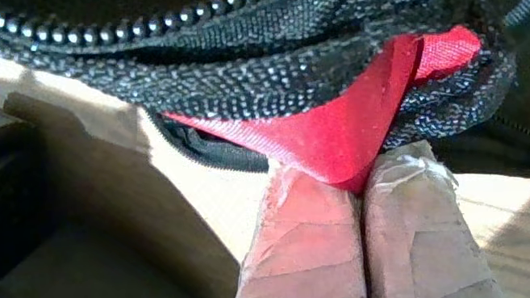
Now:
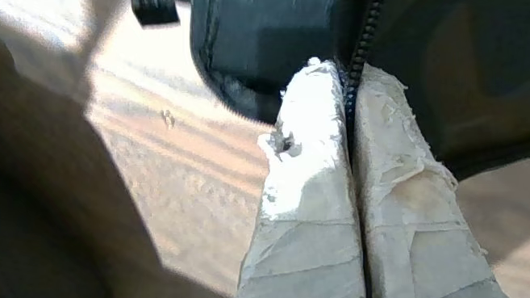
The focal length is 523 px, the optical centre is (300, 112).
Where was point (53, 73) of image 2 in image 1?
[115, 131]
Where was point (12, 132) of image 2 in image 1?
[102, 185]
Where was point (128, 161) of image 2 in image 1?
[199, 197]
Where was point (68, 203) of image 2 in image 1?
[163, 239]
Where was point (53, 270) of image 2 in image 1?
out of view
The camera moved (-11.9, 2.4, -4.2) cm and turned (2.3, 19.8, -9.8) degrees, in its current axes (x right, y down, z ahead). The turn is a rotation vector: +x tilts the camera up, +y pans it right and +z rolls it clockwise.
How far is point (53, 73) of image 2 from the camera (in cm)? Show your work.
Same point in image 1: (115, 131)
Lens distortion: small
Corrected for the turn = (115, 131) rotated by (-2.3, -19.8, 9.8) degrees = (-130, 102)
Disparity in x = -130 - 53 = -183 px
Pixels from centre = -130 - 300 = -430 px
Depth = (focal length * move right - pixels from centre * move ahead) / disparity = (523 * (-11.9) - (-430) * (-4.2)) / (-183) = (-6223.7 - 1806) / (-183) = -8029.7 / (-183) = 43.9 cm
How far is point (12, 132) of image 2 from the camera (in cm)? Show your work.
Same point in image 1: (102, 185)
Lens distortion: small
Corrected for the turn = (102, 185) rotated by (-2.3, -19.8, 9.8) degrees = (-164, 165)
Disparity in x = -164 - 12 = -176 px
Pixels from centre = -164 - 300 = -464 px
Depth = (focal length * move right - pixels from centre * move ahead) / disparity = (523 * (-11.9) - (-464) * (-4.2)) / (-176) = (-6223.7 - 1948.8) / (-176) = -8172.5 / (-176) = 46.4 cm
